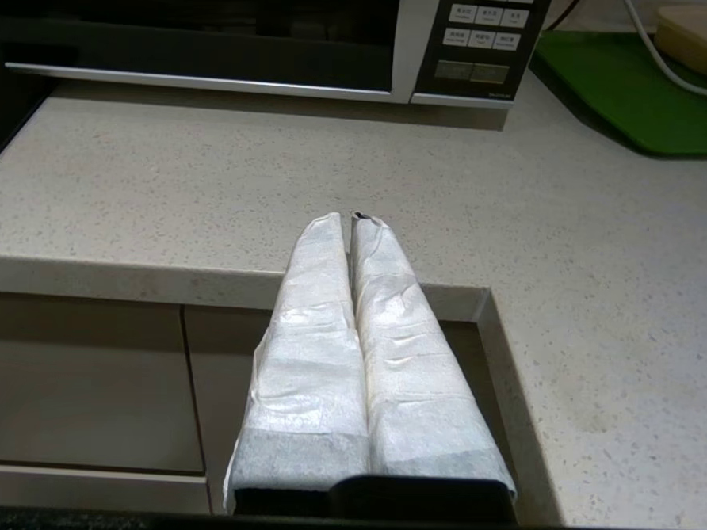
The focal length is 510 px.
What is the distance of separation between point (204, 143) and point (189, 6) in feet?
0.370

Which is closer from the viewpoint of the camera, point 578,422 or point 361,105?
point 578,422

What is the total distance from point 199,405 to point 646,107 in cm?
54.2

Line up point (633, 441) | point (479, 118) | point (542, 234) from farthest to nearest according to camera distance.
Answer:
point (479, 118) > point (542, 234) > point (633, 441)

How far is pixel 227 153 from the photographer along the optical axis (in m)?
0.429

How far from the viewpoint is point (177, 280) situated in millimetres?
334

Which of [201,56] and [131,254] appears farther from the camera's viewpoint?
[201,56]

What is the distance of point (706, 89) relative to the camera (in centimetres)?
58.6

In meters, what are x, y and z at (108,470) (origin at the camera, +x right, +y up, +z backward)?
(-0.297, -0.251, -0.587)

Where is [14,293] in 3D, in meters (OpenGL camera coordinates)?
(-0.257, -0.022, -0.358)

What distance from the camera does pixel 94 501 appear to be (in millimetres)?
617

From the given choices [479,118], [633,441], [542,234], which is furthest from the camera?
[479,118]

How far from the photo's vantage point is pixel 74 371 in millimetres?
438

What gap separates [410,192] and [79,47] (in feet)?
1.048

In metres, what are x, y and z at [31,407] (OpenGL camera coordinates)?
(-0.332, -0.148, -0.487)

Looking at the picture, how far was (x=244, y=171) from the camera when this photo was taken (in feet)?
1.357

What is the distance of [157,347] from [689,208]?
0.455m

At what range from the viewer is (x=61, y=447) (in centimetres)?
54.8

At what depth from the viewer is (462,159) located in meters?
0.459

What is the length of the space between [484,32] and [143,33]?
28.9 centimetres

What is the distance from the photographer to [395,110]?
0.509m

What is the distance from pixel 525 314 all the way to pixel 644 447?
96 mm
